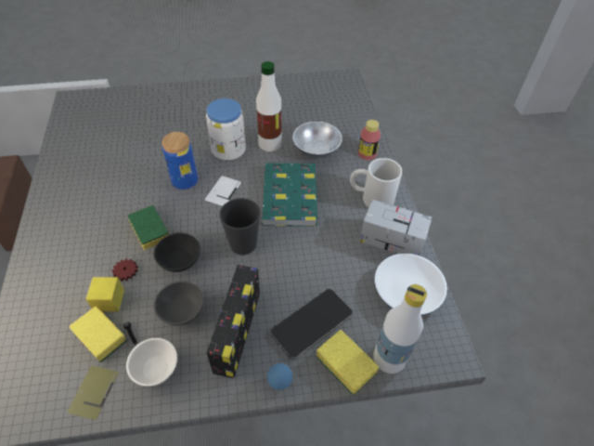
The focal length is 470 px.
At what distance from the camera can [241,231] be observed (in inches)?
36.77

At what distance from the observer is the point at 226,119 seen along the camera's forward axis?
1098 millimetres

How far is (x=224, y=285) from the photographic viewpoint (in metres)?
0.96

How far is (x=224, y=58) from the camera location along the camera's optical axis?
2.76 metres

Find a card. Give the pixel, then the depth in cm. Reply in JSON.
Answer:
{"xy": [223, 190], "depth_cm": 113.0}

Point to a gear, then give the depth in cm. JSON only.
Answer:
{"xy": [125, 269], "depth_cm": 97.3}

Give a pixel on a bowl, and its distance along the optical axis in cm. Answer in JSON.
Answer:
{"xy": [176, 252], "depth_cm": 101.0}

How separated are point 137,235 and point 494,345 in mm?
1282

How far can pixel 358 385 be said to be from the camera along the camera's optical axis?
0.81 metres

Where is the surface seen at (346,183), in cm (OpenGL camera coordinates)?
(12.1, 9.6, -115.5)

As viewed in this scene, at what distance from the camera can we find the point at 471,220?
2018mm

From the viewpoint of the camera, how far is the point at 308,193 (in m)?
1.10

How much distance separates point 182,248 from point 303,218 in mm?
270

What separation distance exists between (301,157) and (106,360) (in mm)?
651

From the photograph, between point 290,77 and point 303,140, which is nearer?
point 303,140

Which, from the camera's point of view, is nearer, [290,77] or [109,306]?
[109,306]

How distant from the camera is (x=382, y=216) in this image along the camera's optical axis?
3.269 ft

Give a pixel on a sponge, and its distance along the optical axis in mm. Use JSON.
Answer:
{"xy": [347, 361], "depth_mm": 838}

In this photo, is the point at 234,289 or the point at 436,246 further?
the point at 436,246

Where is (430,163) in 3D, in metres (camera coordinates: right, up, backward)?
(0.625, 0.277, -2.233)

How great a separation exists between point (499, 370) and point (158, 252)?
4.047 feet
